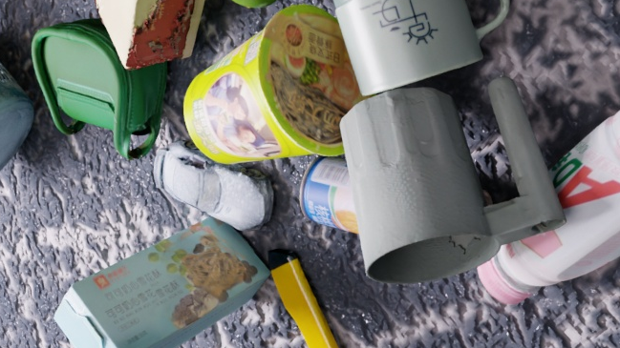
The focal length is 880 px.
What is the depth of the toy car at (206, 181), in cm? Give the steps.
Endpoints: (153, 165), (273, 210)
Actual size ~ 11.2 cm
Apparent size = sqrt((273 - 153)**2 + (210 - 165)**2) = 128 px
Depth = focal length * actual size / apparent size = 880 * 11.2 / 128 = 77.0 cm
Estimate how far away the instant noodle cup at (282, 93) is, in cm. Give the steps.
Endpoints: (184, 95), (361, 95)
Actual size ~ 13.5 cm
Apparent size = 361 - 184 = 177 px
Depth = focal length * actual size / apparent size = 880 * 13.5 / 177 = 67.1 cm
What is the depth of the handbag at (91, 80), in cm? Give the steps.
Endpoints: (40, 29), (145, 154)
Actual size ~ 15.1 cm
Apparent size = sqrt((145 - 40)**2 + (154 - 29)**2) = 163 px
Depth = focal length * actual size / apparent size = 880 * 15.1 / 163 = 81.5 cm
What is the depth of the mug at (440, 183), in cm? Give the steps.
Endpoints: (353, 197), (544, 162)
Actual size ~ 12.3 cm
Apparent size = sqrt((544 - 353)**2 + (197 - 162)**2) = 194 px
Depth = focal length * actual size / apparent size = 880 * 12.3 / 194 = 55.8 cm
